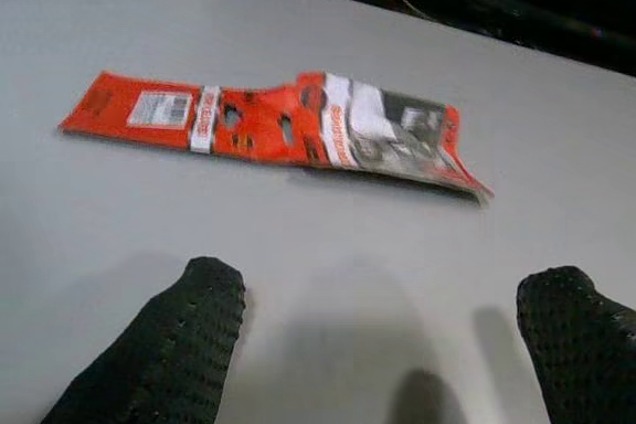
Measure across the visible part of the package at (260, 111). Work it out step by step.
True size ~ 13.9 cm
Endpoints: (92, 85), (456, 143)
Size in the image = sqrt((456 - 92)**2 + (143 - 85)**2) = 369 px
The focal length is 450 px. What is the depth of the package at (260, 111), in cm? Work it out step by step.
Distance = focal length * true size / size in the image = 450 * 13.9 / 369 = 17.0 cm
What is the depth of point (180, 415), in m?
0.068
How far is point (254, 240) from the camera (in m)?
0.129
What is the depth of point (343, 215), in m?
0.148
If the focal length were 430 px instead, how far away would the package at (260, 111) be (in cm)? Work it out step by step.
Distance = focal length * true size / size in the image = 430 * 13.9 / 369 = 16.2 cm
